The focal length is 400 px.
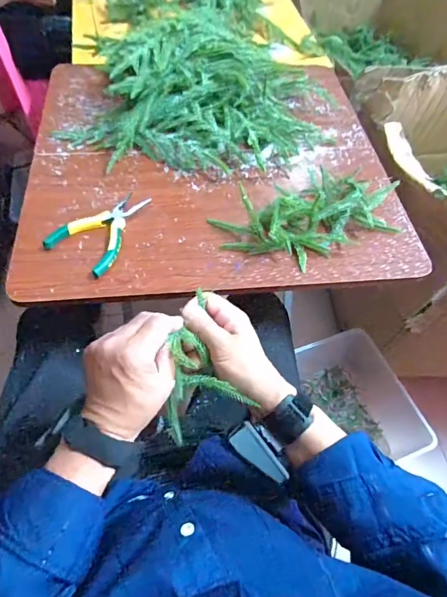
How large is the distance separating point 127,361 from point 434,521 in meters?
0.297

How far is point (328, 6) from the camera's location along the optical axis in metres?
1.341

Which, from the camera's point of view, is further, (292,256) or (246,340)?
(292,256)

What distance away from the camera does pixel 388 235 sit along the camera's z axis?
59.5cm

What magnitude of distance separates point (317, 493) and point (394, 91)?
860 mm

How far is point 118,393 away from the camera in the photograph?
1.117 feet

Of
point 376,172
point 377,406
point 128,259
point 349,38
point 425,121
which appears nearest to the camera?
point 128,259

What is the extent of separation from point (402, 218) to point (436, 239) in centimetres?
15.6

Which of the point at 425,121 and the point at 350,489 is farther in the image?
the point at 425,121

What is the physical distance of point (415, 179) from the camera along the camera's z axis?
73.8 cm

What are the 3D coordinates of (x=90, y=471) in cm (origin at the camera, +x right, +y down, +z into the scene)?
(-11.7, 15.1, 34.5)

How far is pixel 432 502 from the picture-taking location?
352 mm

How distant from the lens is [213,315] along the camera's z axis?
42.7 centimetres

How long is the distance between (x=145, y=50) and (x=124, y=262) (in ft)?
1.279

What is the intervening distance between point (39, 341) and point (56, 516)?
33.3 cm

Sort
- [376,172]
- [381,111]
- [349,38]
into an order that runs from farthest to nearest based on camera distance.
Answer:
[349,38]
[381,111]
[376,172]

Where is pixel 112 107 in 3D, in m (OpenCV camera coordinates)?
(-0.204, -0.351, 0.726)

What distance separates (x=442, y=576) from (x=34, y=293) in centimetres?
49.8

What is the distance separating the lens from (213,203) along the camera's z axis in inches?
23.79

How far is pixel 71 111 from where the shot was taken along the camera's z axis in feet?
2.315

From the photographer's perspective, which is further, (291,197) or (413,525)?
(291,197)

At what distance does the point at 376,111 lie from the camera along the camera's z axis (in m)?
0.824

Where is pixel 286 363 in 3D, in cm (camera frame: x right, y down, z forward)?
(10.1, 10.4, 63.5)
